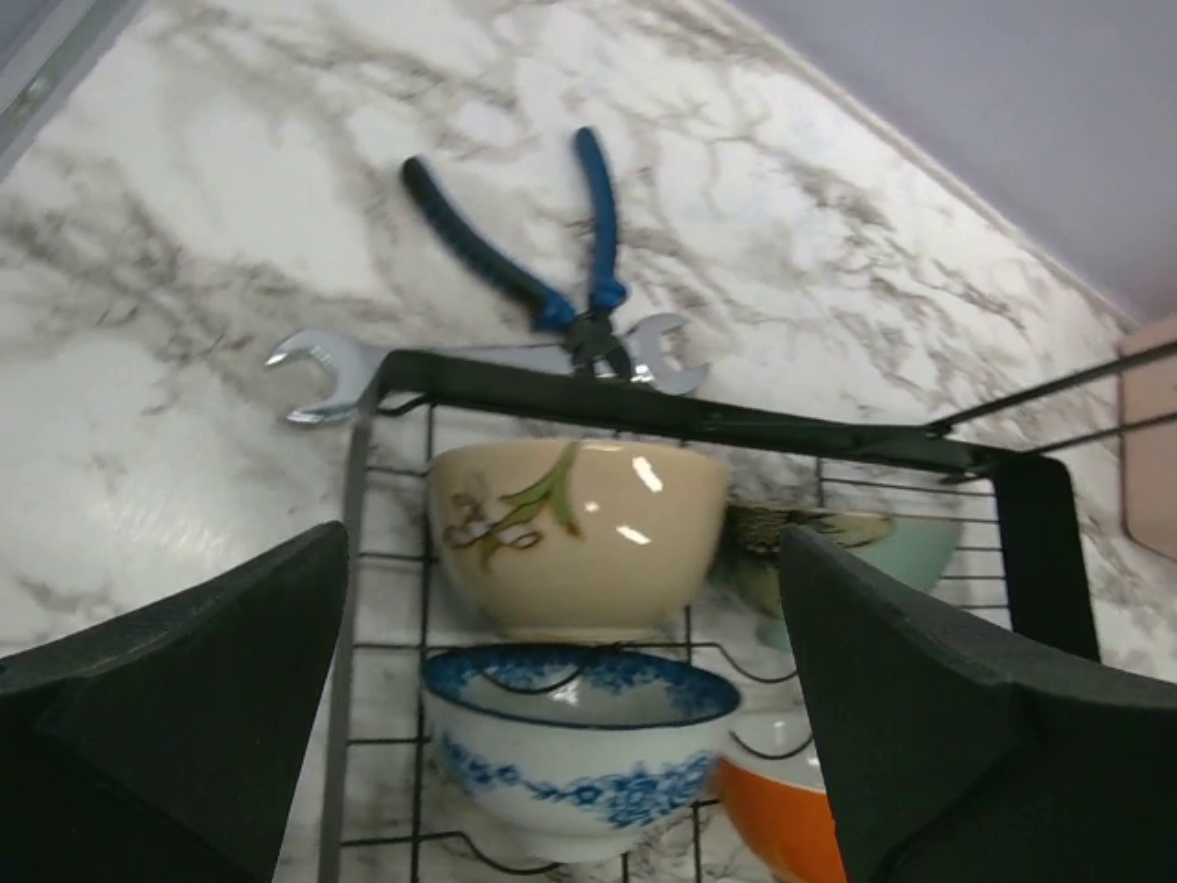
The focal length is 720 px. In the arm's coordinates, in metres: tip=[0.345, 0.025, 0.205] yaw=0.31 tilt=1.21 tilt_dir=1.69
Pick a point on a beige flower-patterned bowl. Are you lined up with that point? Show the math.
Beige flower-patterned bowl: pixel (578, 541)
Spot straight below the gripper: (387, 607)
Offset right in the picture ~ 0.037 m
Offset up in the picture ~ 0.014 m
Picture right, in the arm's axes = (cos(yaw), sin(yaw)) = (cos(0.31), sin(0.31)) = (0.952, 0.305)
Picture up, in the arm's axes = (-sin(yaw), cos(yaw)) = (-0.305, 0.952)
Move = offset right * picture right + offset up * picture up = 0.037 * (0.952, 0.305) + 0.014 * (-0.305, 0.952) = (0.031, 0.025) m
Target = tip + move = (0.345, 0.025) + (0.031, 0.025) = (0.376, 0.050) m
Distance to move = sqrt(0.031**2 + 0.025**2) = 0.040 m
Lined up (within 0.02 m)? 0.040 >= 0.02, so no
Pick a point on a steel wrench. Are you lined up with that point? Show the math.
Steel wrench: pixel (354, 359)
Spot straight below the gripper: (387, 607)
Offset right in the picture ~ -0.025 m
Offset up in the picture ~ 0.107 m
Picture right, in the arm's axes = (cos(yaw), sin(yaw)) = (cos(0.31), sin(0.31)) = (0.952, 0.305)
Picture up, in the arm's axes = (-sin(yaw), cos(yaw)) = (-0.305, 0.952)
Move = offset right * picture right + offset up * picture up = -0.025 * (0.952, 0.305) + 0.107 * (-0.305, 0.952) = (-0.056, 0.094) m
Target = tip + move = (0.345, 0.025) + (-0.056, 0.094) = (0.289, 0.119) m
Distance to move = sqrt((-0.056)**2 + 0.094**2) = 0.109 m
Lined up (within 0.02 m)? 0.109 >= 0.02, so no
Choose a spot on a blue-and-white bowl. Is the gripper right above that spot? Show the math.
Blue-and-white bowl: pixel (578, 744)
Spot straight below the gripper: (387, 607)
Offset right in the picture ~ 0.038 m
Offset up in the picture ~ -0.047 m
Picture right, in the arm's axes = (cos(yaw), sin(yaw)) = (cos(0.31), sin(0.31)) = (0.952, 0.305)
Picture up, in the arm's axes = (-sin(yaw), cos(yaw)) = (-0.305, 0.952)
Move = offset right * picture right + offset up * picture up = 0.038 * (0.952, 0.305) + (-0.047) * (-0.305, 0.952) = (0.051, -0.033) m
Target = tip + move = (0.345, 0.025) + (0.051, -0.033) = (0.396, -0.008) m
Distance to move = sqrt(0.051**2 + (-0.033)**2) = 0.061 m
Lined up (within 0.02 m)? 0.061 >= 0.02, so no
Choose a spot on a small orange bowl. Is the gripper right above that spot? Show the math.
Small orange bowl: pixel (775, 799)
Spot straight below the gripper: (387, 607)
Offset right in the picture ~ 0.133 m
Offset up in the picture ~ -0.073 m
Picture right, in the arm's axes = (cos(yaw), sin(yaw)) = (cos(0.31), sin(0.31)) = (0.952, 0.305)
Picture up, in the arm's axes = (-sin(yaw), cos(yaw)) = (-0.305, 0.952)
Move = offset right * picture right + offset up * picture up = 0.133 * (0.952, 0.305) + (-0.073) * (-0.305, 0.952) = (0.149, -0.029) m
Target = tip + move = (0.345, 0.025) + (0.149, -0.029) = (0.494, -0.004) m
Distance to move = sqrt(0.149**2 + (-0.029)**2) = 0.152 m
Lined up (within 0.02 m)? 0.152 >= 0.02, so no
